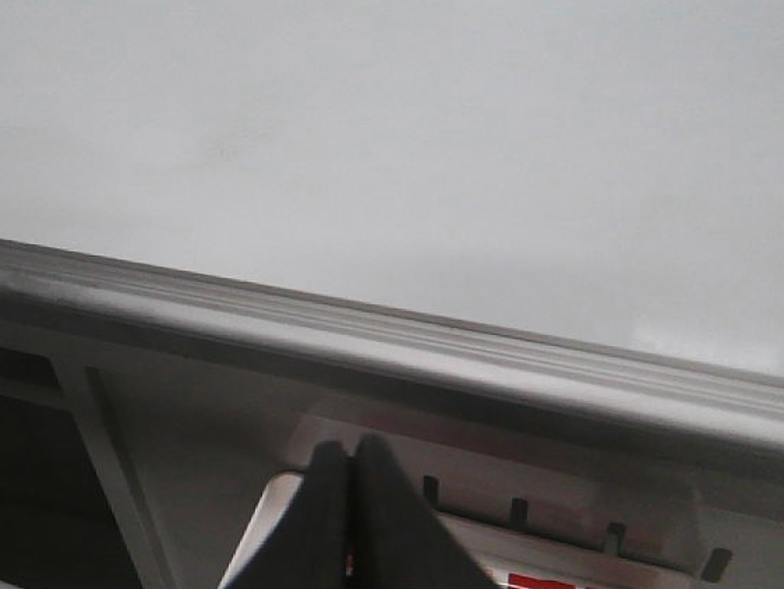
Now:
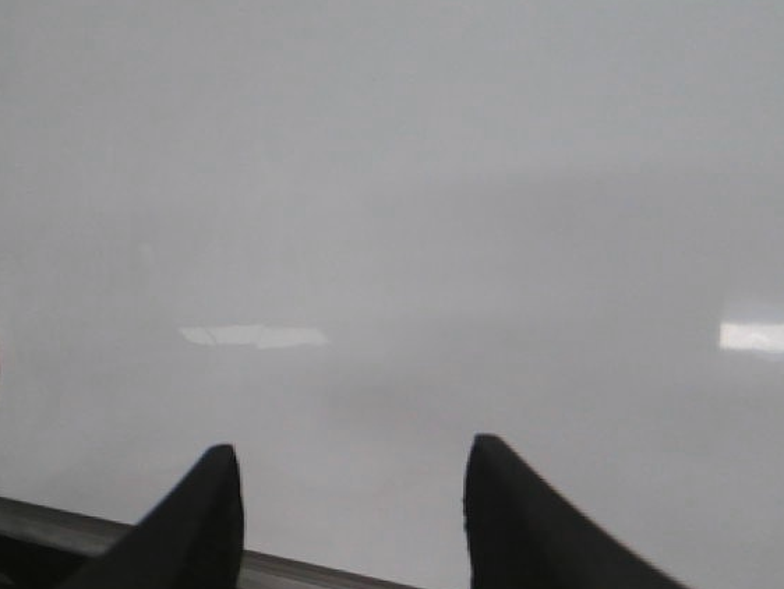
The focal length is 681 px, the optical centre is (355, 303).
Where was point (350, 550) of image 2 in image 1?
[147, 205]
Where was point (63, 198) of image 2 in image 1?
out of view
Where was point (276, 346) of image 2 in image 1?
out of view
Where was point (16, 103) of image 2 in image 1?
out of view
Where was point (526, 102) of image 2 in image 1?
out of view
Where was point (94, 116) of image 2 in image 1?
out of view
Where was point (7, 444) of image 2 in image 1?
out of view
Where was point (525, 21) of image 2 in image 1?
out of view
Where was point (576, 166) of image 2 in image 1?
out of view
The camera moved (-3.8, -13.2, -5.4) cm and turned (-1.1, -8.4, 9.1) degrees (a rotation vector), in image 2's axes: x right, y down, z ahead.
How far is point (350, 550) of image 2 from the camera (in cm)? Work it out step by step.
Match in image 1: (147, 205)
Lens distortion: small
With the camera's turn undone = (147, 205) rotated by (1.1, 8.4, -9.1) degrees = (238, 221)
Shift in y = 221 − 550 = -329 px
Pixels from centre = 221 − 303 = -82 px
Depth = (focal length × move down − pixels from centre × move ahead) ÷ shift = (681 × (-13.2) − (-82) × (-5.4)) ÷ (-329) = (-8989.2 − 442.8) ÷ (-329) = -9432 ÷ (-329) = 28.7 cm
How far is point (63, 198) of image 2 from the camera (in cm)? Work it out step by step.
Match in image 1: out of view, so can't triangulate
Estimated depth ≈ 36.0 cm
